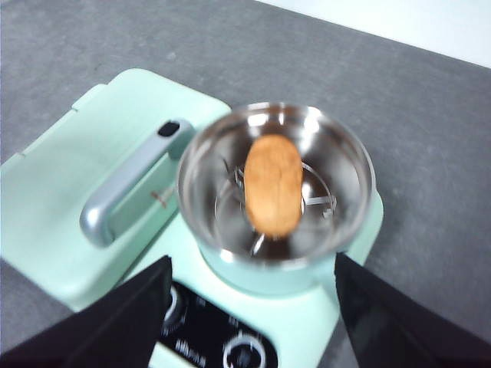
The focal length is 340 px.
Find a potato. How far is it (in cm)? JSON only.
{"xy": [273, 162], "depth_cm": 28.7}
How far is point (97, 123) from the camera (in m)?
0.389
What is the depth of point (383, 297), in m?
0.089
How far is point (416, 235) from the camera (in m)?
0.393
